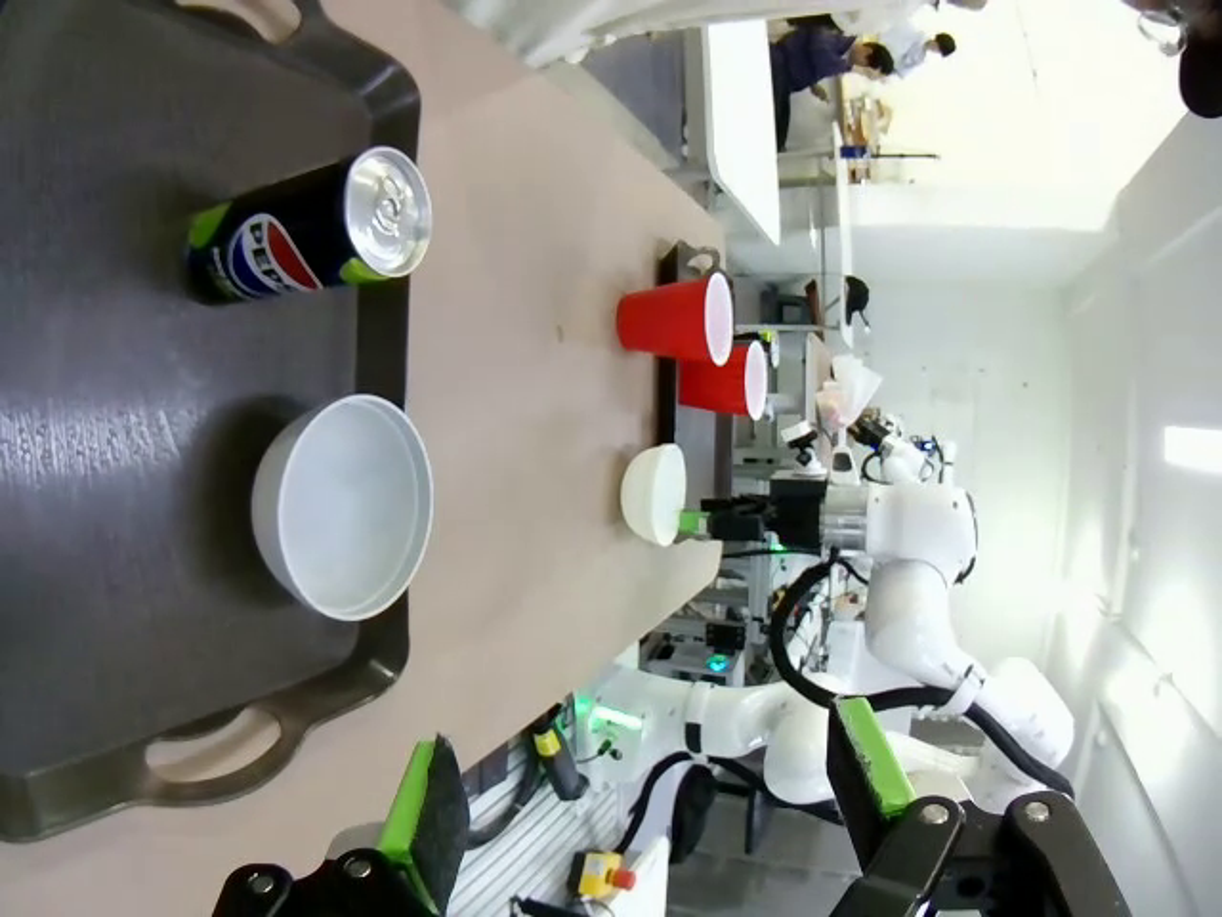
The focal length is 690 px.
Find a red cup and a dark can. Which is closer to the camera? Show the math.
Red cup: pixel (676, 319), depth ≈ 69.4 cm
Dark can: pixel (340, 224), depth ≈ 22.6 cm
Comparison: 22.6 < 69.4
Closer to the camera: dark can
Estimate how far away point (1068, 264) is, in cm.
356.6
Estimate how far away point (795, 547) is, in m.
0.771
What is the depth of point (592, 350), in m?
0.684
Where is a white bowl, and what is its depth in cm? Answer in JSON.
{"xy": [340, 505], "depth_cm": 36.6}
